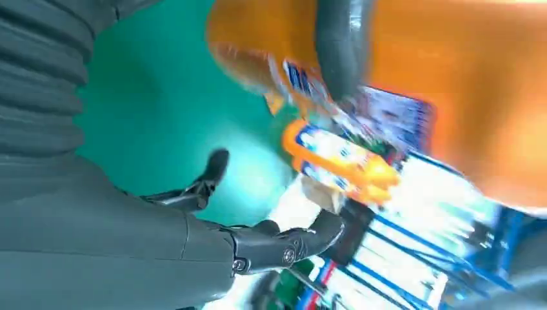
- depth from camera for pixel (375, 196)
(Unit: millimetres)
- 647mm
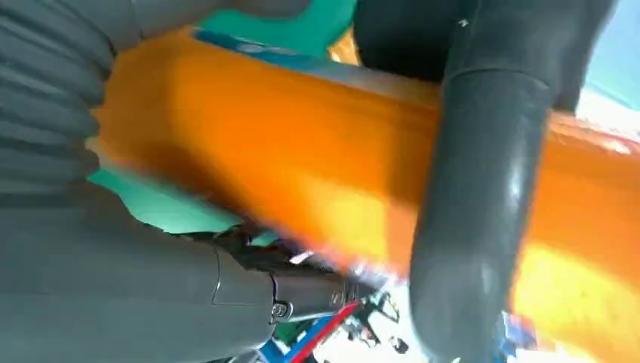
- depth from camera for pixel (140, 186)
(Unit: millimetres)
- 346mm
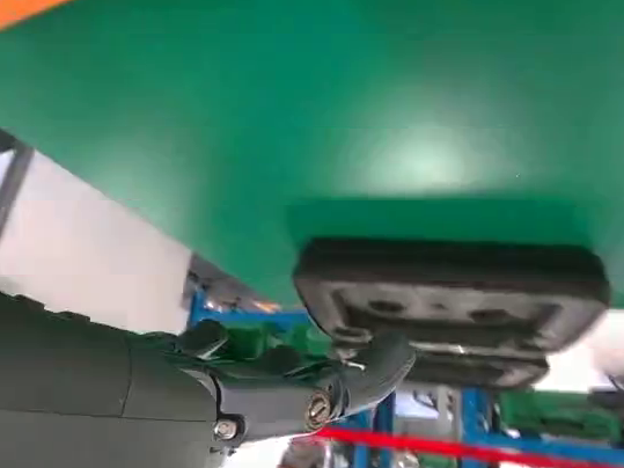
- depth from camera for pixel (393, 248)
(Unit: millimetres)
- 470mm
